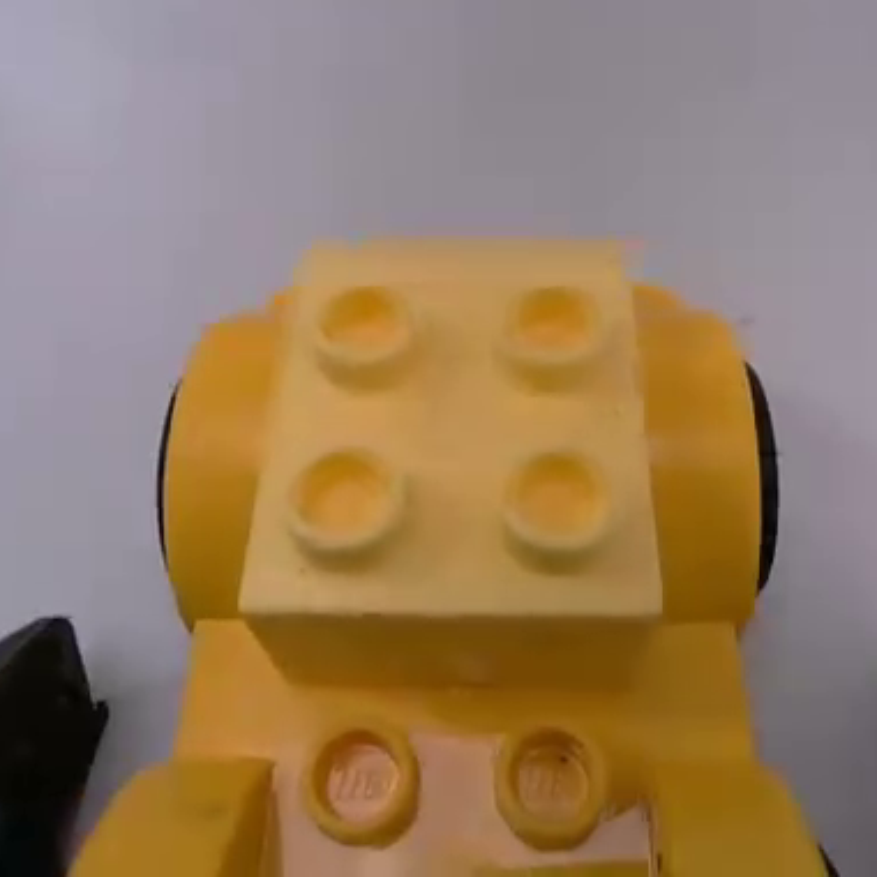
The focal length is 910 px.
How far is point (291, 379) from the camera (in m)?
0.079
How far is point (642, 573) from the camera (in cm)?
6.8
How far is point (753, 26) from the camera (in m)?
0.167
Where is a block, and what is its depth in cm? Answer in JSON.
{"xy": [453, 520], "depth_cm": 7.1}
